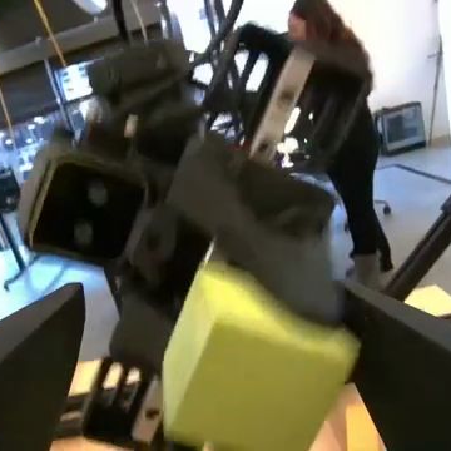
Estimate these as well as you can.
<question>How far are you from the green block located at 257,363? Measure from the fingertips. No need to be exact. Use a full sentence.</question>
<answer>The green block located at 257,363 lies roughly 3 cm from the fingertips.</answer>
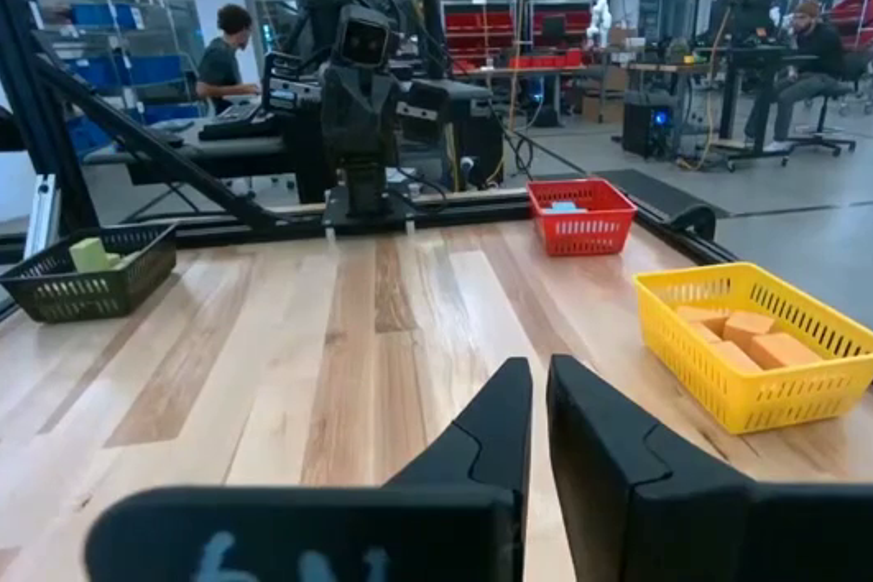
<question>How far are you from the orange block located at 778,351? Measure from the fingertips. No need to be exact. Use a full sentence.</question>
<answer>The orange block located at 778,351 lies roughly 33 cm from the fingertips.</answer>
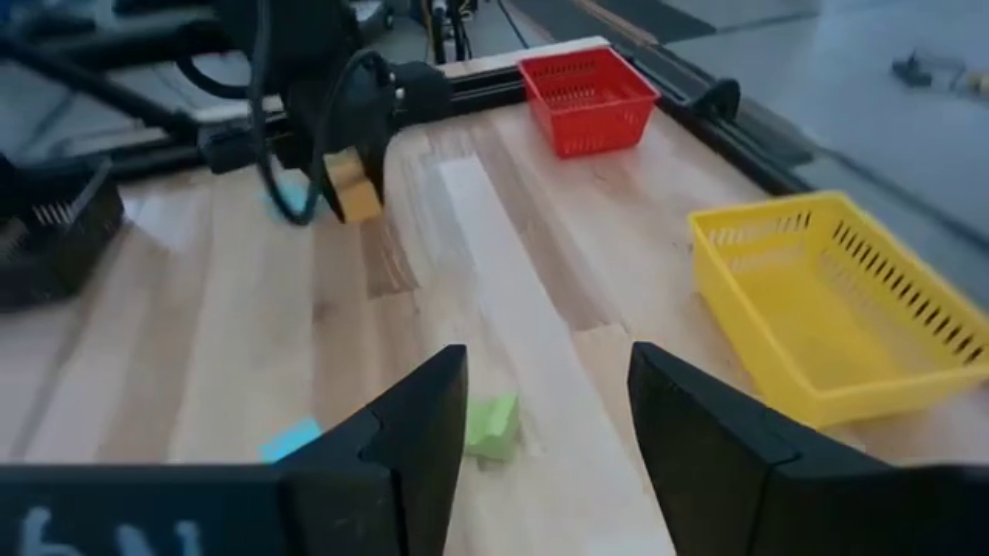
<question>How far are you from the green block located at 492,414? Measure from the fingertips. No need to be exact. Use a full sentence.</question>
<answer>The green block located at 492,414 lies roughly 17 cm from the fingertips.</answer>
